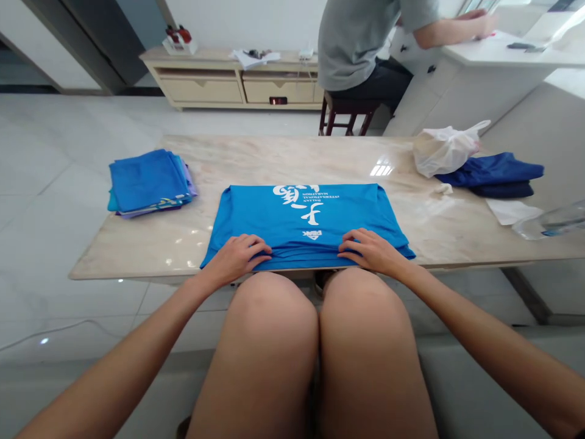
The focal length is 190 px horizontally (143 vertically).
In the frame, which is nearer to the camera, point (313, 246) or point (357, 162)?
point (313, 246)

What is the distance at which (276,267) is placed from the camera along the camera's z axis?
0.440 metres

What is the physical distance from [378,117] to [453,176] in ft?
2.617

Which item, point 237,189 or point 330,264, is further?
point 237,189

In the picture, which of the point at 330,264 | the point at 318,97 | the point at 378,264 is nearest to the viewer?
the point at 378,264

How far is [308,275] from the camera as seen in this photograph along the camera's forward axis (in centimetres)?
69.1

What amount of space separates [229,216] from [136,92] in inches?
96.32

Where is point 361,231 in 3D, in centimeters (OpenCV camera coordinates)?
(15.3, 3.7, 40.5)

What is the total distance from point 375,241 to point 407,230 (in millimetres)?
211

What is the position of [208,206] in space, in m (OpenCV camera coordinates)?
(-0.242, -0.048, 0.572)

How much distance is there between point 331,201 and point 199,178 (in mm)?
440

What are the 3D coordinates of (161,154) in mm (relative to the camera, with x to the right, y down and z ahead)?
(-372, -245, 573)

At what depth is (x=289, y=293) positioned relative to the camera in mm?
238

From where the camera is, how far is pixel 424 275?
333mm

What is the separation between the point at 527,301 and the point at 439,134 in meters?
1.036

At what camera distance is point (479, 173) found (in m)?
0.554

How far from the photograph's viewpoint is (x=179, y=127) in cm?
194.4

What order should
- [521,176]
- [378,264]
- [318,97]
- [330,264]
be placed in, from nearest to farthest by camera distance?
[378,264], [330,264], [521,176], [318,97]

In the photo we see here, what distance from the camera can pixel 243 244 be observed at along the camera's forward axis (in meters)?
0.404

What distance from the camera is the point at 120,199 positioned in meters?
0.514

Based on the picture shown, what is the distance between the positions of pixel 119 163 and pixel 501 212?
1108 mm

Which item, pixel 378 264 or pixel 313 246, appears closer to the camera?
pixel 378 264

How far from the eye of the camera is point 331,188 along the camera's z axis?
585mm
